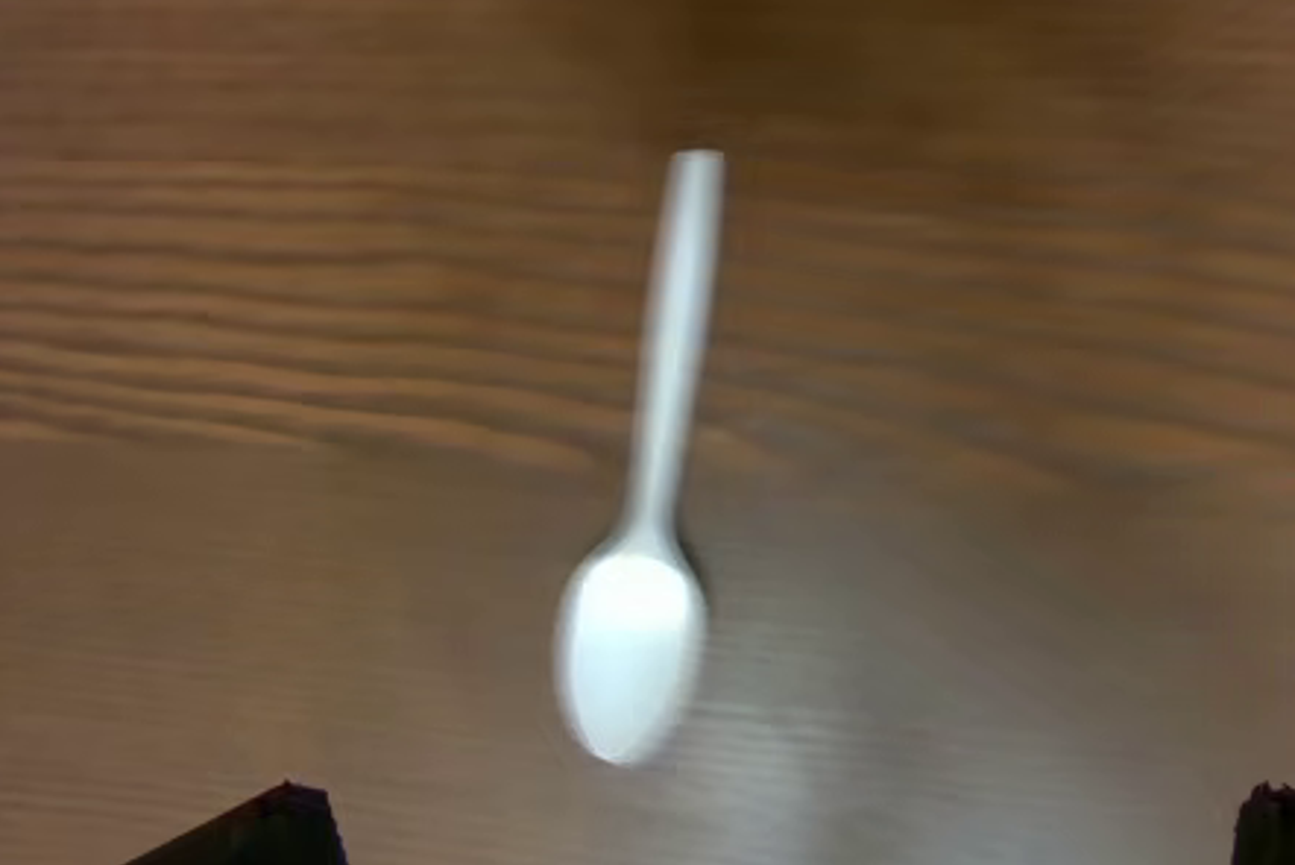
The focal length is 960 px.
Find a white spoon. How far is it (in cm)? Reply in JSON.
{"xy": [631, 623], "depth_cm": 26.9}
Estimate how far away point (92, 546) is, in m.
0.29
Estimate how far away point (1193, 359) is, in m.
0.26
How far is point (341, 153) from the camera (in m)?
0.26
